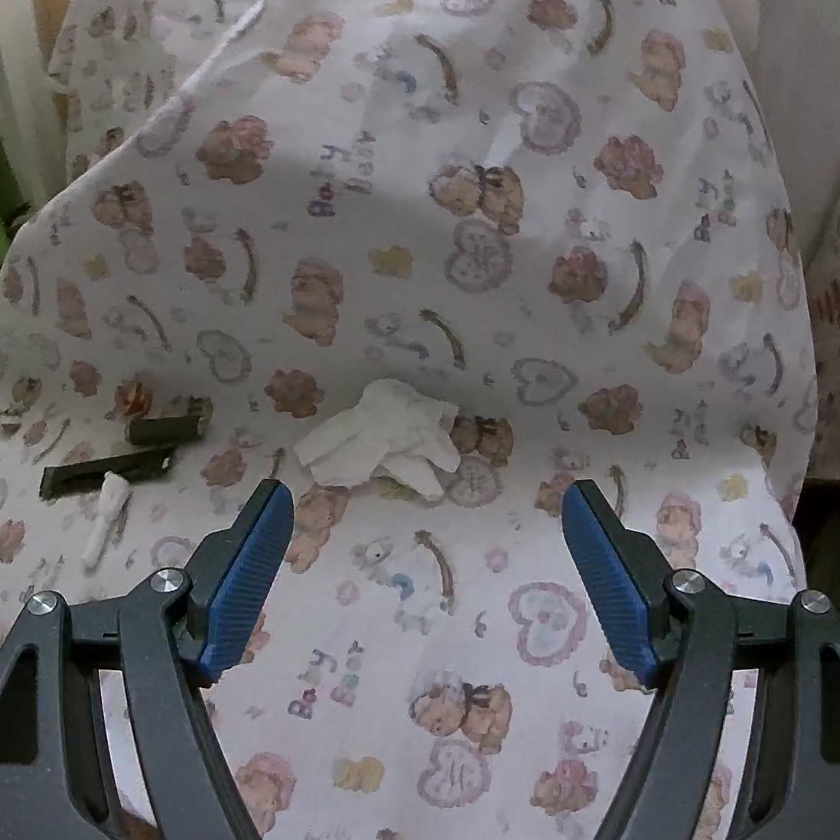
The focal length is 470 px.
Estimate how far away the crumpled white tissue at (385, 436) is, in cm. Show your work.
Actual span ≈ 6.9 cm
Edges: (316, 427), (454, 445)
Apparent span = √((454 − 316)² + (445 − 427)²) = 139 px
Distance from the camera = focal length × actual span / apparent span = 470 × 6.9 / 139 = 23.3 cm
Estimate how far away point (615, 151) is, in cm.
17.9
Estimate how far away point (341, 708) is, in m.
0.141
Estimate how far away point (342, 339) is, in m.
0.218
